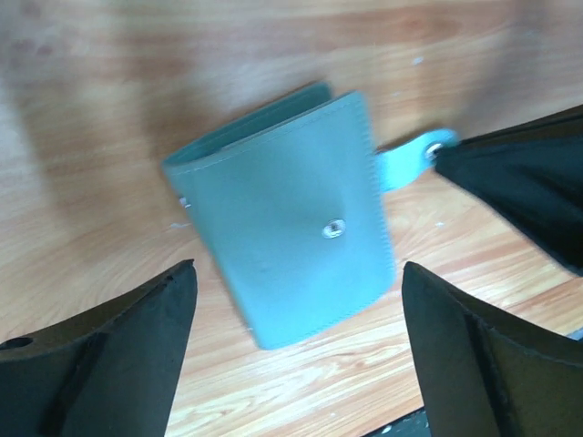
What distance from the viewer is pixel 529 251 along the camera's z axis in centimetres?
27.0

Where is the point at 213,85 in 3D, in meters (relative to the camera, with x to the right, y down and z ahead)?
(-0.029, -0.049, 0.146)

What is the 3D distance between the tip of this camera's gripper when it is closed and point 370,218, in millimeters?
48

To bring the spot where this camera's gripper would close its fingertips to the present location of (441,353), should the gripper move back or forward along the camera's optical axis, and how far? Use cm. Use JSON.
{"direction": "back", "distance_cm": 4.3}

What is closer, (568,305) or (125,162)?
(125,162)

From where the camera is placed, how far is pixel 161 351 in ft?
0.365

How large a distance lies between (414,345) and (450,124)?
118mm

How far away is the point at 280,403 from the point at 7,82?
0.204m

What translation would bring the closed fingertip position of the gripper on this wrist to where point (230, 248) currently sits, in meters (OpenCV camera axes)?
(-0.027, -0.007, 0.009)

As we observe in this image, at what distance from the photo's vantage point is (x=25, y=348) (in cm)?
6.8

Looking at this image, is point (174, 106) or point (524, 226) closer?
point (174, 106)

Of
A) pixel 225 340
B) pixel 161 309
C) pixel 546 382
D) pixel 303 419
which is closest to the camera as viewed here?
pixel 546 382

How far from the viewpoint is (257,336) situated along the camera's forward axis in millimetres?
188

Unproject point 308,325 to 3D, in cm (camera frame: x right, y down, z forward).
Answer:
(0.8, 5.2, 19.1)

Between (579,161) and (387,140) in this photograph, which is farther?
(387,140)

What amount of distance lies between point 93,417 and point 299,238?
0.104 metres

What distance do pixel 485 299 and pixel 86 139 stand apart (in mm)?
261

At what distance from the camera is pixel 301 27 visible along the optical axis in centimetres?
15.0

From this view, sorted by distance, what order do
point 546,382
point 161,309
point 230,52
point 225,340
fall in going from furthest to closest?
point 225,340 > point 230,52 > point 161,309 > point 546,382

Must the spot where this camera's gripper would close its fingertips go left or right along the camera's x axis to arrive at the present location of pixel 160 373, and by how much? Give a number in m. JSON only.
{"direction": "left", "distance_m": 0.039}

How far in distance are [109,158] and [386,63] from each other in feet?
0.390

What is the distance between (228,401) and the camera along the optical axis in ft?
0.703

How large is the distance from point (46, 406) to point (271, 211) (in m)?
0.104

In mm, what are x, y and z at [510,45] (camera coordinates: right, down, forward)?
(109, -86, 192)

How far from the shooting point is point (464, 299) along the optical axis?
104 mm

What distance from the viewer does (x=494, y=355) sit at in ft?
0.254

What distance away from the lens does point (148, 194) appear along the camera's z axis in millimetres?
153
